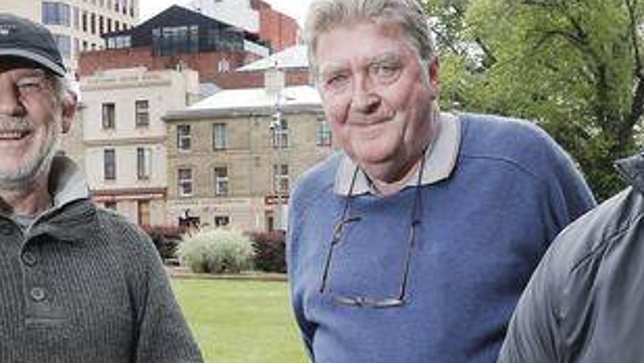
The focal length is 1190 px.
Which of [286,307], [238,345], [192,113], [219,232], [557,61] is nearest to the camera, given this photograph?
[238,345]

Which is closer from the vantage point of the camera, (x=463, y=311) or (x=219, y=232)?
(x=463, y=311)

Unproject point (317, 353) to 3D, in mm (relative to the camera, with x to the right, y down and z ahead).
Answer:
(-12, 507, 3507)

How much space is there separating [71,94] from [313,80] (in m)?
0.78

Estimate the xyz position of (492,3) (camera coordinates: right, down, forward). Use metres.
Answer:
(5.43, -5.67, 37.65)

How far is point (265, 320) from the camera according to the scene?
2480 cm

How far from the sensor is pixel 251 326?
23.4 meters

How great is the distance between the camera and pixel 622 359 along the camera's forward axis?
2.17 metres

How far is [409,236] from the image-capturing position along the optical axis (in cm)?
332

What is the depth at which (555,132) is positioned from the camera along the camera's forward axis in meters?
38.4

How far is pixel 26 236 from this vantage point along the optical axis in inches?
136

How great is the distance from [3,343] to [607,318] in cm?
176

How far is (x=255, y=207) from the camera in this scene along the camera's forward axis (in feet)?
210

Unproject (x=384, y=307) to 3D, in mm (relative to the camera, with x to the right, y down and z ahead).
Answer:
(172, 347, 3261)

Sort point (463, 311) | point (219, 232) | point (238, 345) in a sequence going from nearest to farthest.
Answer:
point (463, 311), point (238, 345), point (219, 232)

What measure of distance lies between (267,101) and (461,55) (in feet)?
74.8

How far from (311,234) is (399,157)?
42 centimetres

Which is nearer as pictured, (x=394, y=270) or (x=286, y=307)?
(x=394, y=270)

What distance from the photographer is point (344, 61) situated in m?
3.44

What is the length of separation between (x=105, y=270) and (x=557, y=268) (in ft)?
5.34

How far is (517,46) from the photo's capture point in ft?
125

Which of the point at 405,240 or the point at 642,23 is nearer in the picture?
the point at 405,240

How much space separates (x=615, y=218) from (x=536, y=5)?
3636 cm
